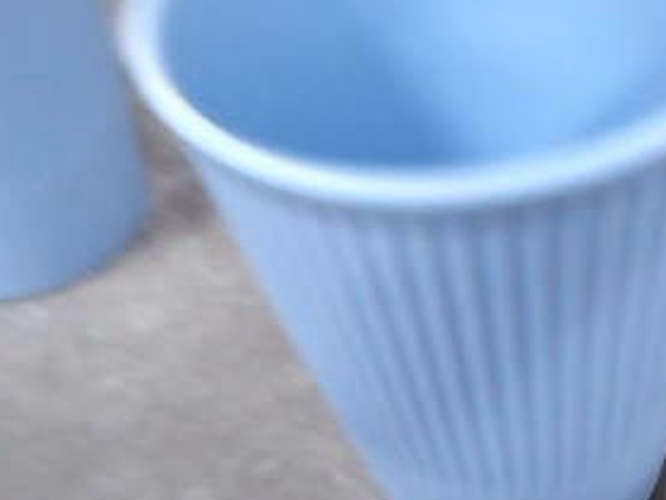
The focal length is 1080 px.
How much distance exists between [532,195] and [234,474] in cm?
12.8

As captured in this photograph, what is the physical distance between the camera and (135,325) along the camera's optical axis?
25.3 centimetres

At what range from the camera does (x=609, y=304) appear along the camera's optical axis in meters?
0.124

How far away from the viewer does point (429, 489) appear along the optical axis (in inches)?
6.59

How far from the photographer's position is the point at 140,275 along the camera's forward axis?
0.867 ft

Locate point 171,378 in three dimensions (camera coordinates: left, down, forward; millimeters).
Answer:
(35, 28, 239)

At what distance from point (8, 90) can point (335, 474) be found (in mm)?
99

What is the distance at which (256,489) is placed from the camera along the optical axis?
0.214 m

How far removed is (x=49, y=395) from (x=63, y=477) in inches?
0.91

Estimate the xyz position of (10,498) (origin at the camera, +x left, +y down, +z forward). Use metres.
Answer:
(0.065, 0.051, 0.225)

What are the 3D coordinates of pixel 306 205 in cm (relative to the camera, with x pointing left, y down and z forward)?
(0.3, -0.5, 11.5)

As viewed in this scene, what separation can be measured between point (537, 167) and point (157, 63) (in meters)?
0.049

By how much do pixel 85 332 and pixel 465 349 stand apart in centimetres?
14.4

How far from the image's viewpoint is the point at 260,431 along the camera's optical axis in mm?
224

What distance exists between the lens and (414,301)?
0.123 meters

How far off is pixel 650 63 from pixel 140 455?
0.129 metres

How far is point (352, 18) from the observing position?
17.4 centimetres

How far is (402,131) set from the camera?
190 millimetres
